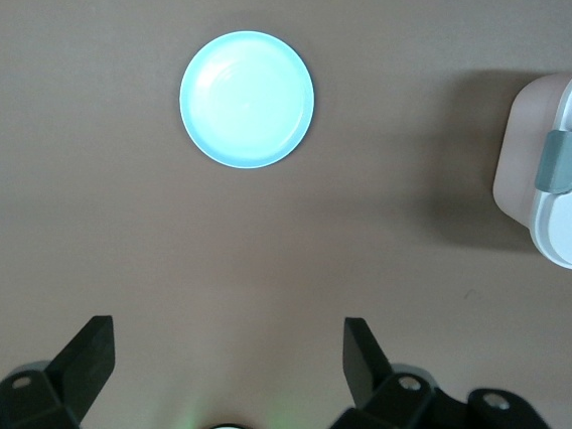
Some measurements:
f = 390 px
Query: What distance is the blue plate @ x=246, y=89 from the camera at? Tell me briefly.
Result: The estimated depth of the blue plate @ x=246, y=89 from the camera is 54.2 centimetres.
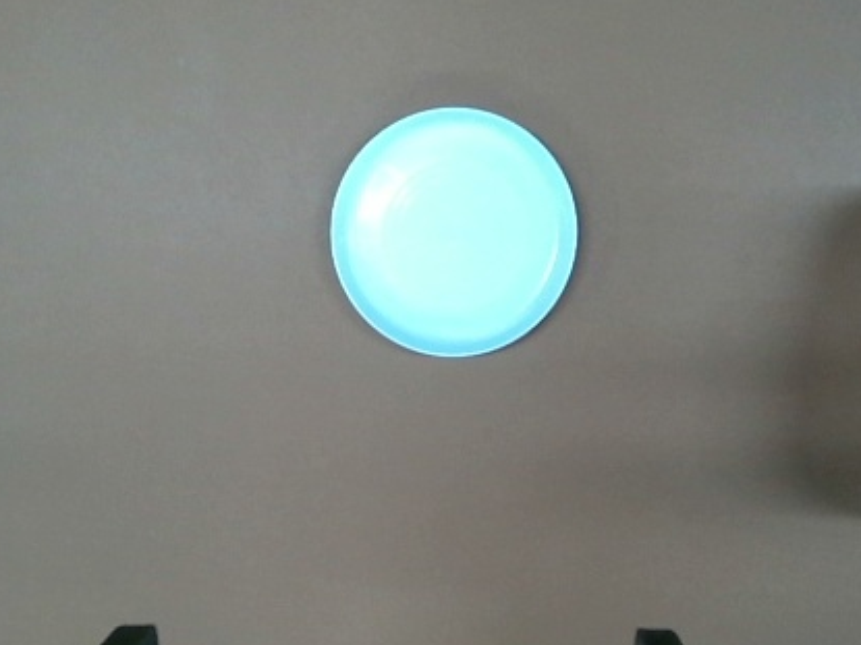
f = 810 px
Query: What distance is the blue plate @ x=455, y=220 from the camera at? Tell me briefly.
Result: The estimated depth of the blue plate @ x=455, y=220 from the camera is 61.2 centimetres.
